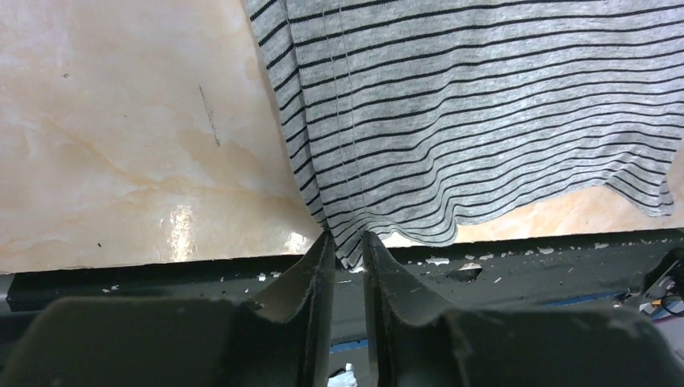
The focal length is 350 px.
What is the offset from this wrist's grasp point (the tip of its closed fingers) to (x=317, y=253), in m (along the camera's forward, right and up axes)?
(-0.029, -0.010, -0.001)

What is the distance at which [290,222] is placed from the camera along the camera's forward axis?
138 mm

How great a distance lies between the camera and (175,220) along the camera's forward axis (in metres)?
0.119

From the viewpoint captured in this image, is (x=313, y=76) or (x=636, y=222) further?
(x=636, y=222)

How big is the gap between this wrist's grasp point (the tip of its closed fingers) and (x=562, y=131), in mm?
113

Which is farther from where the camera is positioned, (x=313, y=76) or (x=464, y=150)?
(x=464, y=150)

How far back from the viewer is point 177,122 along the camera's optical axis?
0.330 ft

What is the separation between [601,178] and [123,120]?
0.231 meters

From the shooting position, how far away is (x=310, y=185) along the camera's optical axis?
128mm

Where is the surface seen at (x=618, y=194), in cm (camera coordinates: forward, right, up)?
(22.3, 17.5, -0.1)

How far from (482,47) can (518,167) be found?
2.68 inches

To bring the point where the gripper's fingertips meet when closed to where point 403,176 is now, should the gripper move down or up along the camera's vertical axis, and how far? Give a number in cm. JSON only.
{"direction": "up", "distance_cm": 2.6}

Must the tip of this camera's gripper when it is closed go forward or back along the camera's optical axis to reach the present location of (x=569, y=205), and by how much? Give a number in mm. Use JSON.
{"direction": "forward", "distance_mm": 61}

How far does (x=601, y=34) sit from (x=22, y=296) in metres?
0.228

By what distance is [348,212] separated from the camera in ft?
0.459

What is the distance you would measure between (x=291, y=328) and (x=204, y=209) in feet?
0.206

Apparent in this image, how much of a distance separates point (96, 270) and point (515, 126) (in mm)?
171

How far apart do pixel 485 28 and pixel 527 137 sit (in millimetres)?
60

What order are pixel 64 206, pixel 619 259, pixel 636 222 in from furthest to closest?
pixel 619 259 → pixel 636 222 → pixel 64 206

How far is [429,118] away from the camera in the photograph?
0.127 meters

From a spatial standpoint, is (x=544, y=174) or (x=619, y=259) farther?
(x=619, y=259)

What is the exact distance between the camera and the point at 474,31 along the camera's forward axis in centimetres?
11.6

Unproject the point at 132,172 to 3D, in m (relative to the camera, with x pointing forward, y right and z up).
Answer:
(0.104, -0.065, 0.006)

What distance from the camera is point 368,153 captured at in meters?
0.127

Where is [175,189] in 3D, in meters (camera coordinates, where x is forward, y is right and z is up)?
(0.112, -0.056, 0.001)

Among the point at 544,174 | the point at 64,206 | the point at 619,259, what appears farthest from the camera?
the point at 619,259

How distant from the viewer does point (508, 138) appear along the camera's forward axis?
151 mm
